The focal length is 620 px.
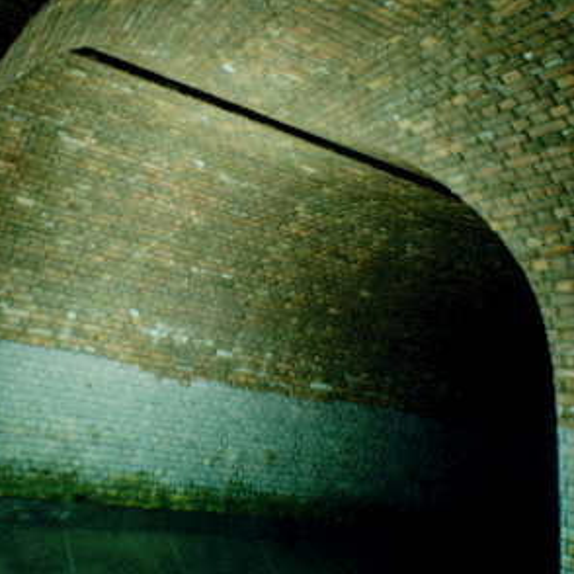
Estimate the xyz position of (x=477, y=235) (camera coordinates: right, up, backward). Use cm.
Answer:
(253, 75, -867)

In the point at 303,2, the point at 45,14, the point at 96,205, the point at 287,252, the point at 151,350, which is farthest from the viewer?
the point at 287,252

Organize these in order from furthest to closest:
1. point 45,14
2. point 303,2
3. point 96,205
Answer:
1. point 96,205
2. point 303,2
3. point 45,14

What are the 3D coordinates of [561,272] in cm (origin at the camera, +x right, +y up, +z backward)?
(208, 15, -503)

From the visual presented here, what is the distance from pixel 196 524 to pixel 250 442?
4.07ft

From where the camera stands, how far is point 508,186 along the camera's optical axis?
16.8ft

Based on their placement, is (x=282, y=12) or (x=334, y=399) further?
(x=334, y=399)

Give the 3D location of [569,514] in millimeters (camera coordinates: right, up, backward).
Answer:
(1975, -1574, -4871)

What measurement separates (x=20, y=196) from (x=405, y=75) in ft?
14.7

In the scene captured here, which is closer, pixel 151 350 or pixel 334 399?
pixel 151 350

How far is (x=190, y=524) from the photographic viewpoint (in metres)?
8.09

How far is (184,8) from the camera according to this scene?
4.05m

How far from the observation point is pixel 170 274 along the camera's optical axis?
804 centimetres

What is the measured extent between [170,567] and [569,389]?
188 inches

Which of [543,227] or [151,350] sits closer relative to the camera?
[543,227]

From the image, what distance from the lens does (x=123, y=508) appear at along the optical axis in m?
7.65

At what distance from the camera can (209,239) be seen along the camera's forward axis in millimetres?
8045

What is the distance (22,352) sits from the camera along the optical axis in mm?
7185

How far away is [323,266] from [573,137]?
4.72m

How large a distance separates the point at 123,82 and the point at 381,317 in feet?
18.7

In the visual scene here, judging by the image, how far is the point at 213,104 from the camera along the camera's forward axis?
577cm

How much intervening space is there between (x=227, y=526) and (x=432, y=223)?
478 cm

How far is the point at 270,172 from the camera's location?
7.41m
